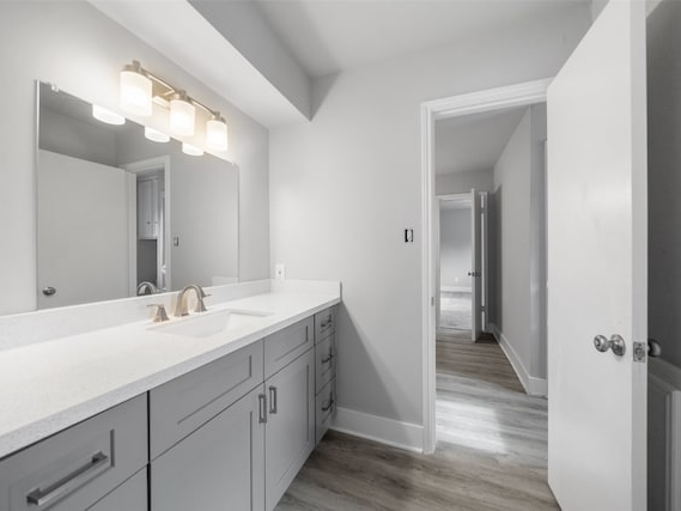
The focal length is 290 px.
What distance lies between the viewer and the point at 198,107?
158 cm

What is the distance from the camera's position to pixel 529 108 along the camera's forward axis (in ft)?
8.05

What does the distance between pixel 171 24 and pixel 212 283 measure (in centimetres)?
125

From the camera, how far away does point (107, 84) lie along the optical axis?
3.88 feet

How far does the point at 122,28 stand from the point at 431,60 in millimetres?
1583

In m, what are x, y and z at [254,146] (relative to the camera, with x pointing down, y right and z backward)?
(-0.77, -0.61, -2.05)

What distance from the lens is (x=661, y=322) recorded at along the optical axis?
104 cm

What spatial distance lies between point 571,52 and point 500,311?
303 centimetres

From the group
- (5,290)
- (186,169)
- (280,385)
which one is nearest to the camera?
(5,290)

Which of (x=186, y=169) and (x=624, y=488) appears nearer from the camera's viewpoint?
(x=624, y=488)

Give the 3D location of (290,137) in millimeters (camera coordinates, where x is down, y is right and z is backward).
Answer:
(-869, -371, -2123)

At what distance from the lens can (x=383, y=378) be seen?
6.06ft

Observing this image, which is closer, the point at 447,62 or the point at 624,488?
the point at 624,488

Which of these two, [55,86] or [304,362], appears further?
[304,362]

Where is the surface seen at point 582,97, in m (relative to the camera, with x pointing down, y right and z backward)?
(-0.61, 0.94, -1.14)

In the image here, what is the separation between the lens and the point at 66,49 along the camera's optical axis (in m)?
1.05

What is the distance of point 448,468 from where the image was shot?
1.60 meters

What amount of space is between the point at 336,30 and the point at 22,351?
1984mm

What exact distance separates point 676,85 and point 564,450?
147 cm

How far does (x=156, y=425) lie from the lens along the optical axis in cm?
76

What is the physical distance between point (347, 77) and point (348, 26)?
35 centimetres

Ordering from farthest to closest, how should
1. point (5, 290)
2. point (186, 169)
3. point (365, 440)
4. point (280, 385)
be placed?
1. point (365, 440)
2. point (186, 169)
3. point (280, 385)
4. point (5, 290)

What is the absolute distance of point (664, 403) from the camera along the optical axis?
95 centimetres
